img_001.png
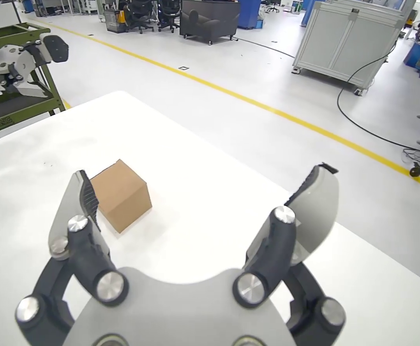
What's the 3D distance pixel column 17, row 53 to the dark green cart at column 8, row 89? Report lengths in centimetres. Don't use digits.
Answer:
Seven centimetres.
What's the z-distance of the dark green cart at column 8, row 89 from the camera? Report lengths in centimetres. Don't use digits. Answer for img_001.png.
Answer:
Twenty-six centimetres.
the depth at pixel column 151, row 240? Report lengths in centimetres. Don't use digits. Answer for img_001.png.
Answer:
Thirty-four centimetres.
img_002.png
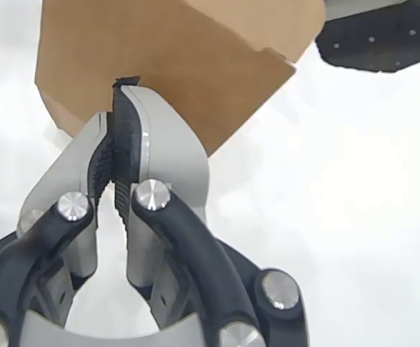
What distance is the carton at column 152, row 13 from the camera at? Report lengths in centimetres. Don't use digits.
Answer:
Ten centimetres.
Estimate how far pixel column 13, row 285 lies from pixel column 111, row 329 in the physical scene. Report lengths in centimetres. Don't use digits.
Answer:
Eighteen centimetres.
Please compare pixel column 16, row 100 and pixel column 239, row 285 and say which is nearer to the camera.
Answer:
Pixel column 239, row 285.
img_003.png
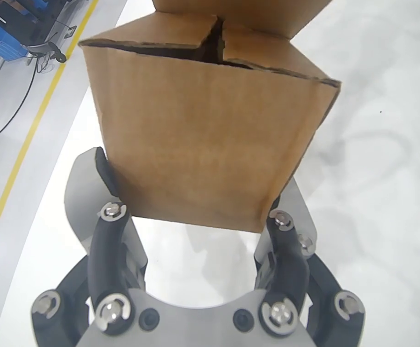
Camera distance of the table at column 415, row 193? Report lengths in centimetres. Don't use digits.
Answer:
Sixteen centimetres.
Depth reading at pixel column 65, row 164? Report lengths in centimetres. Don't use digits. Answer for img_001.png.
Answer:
Forty-one centimetres.
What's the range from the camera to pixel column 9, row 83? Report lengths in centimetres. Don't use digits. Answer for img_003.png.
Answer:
Two hundred four centimetres.
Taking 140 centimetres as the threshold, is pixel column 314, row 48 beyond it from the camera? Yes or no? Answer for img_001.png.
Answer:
Yes.
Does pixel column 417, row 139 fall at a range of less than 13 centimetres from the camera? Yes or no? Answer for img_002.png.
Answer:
No.
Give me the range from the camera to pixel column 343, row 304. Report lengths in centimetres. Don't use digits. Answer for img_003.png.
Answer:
Eight centimetres.
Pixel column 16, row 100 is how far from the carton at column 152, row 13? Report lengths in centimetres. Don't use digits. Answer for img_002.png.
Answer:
Seventeen centimetres.
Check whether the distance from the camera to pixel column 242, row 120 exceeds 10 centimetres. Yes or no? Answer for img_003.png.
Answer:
No.
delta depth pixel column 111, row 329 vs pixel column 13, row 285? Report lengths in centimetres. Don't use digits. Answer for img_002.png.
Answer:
Sixteen centimetres.
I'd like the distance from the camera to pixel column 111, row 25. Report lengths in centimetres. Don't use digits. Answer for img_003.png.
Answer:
One hundred fifty-nine centimetres.
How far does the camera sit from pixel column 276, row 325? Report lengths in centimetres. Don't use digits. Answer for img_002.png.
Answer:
Seven centimetres.
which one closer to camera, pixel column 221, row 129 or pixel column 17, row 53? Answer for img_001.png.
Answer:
Pixel column 17, row 53.
